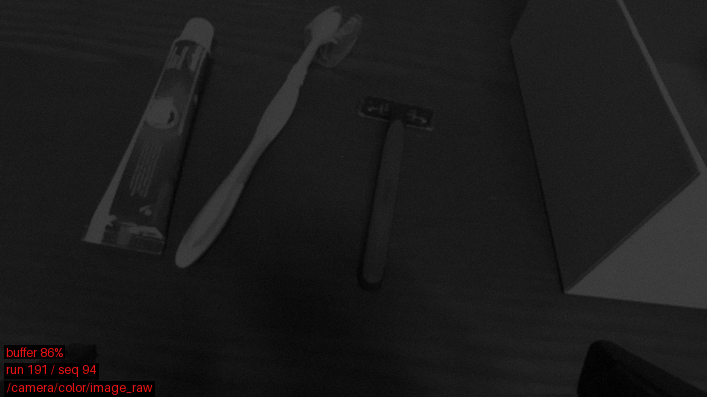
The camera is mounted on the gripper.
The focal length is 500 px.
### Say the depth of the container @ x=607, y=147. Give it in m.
about 0.213 m

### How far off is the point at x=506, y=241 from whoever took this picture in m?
about 0.251 m

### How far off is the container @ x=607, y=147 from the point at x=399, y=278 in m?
about 0.104 m

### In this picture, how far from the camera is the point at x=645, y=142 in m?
about 0.188 m

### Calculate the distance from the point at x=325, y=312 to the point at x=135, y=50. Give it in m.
about 0.197 m

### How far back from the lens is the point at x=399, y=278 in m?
about 0.230 m

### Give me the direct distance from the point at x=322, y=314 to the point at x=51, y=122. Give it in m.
about 0.173 m

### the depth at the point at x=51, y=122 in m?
about 0.253 m

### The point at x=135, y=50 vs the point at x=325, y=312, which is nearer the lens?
the point at x=325, y=312

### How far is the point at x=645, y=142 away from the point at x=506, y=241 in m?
about 0.082 m

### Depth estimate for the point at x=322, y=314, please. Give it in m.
about 0.215 m

